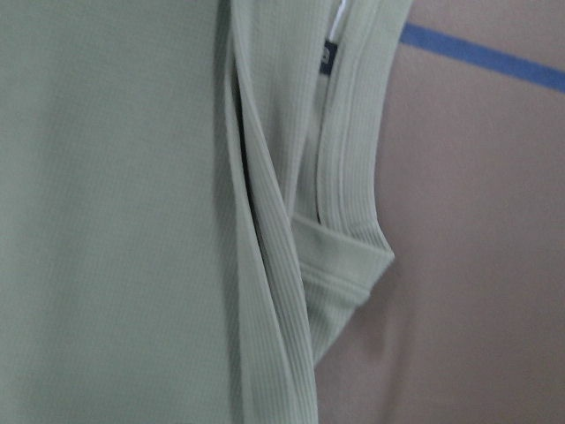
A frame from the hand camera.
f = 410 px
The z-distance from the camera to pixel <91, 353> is 16.7cm.
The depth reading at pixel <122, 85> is 17.0cm.
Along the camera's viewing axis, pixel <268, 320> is 15.8cm out.
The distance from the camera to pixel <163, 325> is 16.8cm.
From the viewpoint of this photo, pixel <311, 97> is 17.6cm away.
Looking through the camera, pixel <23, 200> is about 16.4cm away.
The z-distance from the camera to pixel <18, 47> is 16.4cm.
